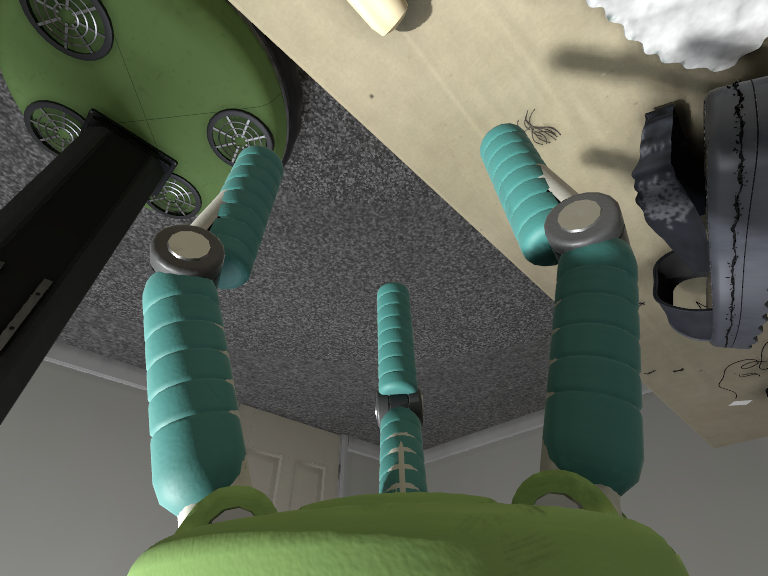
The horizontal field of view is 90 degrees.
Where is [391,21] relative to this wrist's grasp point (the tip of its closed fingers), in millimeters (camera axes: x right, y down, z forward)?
(3, -129, 86)

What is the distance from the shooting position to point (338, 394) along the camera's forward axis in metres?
2.251

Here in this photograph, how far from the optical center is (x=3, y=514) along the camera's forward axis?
4.646 feet

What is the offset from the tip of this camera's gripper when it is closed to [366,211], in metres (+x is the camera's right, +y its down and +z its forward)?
(-0.059, -0.232, 1.136)

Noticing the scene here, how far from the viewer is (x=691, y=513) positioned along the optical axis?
175.4cm

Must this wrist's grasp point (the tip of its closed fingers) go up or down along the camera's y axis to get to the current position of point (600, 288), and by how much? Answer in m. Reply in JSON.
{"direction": "down", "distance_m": 0.021}

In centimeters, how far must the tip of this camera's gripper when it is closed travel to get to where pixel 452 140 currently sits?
19.8

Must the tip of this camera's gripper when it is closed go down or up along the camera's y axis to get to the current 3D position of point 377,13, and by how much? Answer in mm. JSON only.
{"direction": "up", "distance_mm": 131}

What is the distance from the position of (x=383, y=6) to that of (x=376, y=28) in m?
0.013

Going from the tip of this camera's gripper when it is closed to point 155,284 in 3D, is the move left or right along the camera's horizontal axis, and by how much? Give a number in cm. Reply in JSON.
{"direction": "left", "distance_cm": 4.5}

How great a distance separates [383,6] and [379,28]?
0.46 inches

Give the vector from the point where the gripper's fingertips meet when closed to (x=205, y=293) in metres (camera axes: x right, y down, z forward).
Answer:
(-0.036, 0.022, -0.052)

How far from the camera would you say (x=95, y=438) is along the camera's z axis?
5.637 ft

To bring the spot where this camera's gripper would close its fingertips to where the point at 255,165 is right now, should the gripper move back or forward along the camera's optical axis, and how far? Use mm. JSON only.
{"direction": "back", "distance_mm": 21}

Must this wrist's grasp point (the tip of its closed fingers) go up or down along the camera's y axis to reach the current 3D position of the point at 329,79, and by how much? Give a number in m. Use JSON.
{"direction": "up", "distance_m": 0.121}

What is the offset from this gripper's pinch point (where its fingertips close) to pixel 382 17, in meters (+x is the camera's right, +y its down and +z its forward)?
(-0.002, -0.130, 0.084)

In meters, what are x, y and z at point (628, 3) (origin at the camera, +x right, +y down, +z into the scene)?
(0.147, -0.171, 0.229)

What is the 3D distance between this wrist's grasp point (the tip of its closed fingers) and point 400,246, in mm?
1264

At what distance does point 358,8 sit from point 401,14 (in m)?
0.024

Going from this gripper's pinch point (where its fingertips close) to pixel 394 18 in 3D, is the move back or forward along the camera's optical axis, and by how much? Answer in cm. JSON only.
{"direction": "forward", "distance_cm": 8.6}
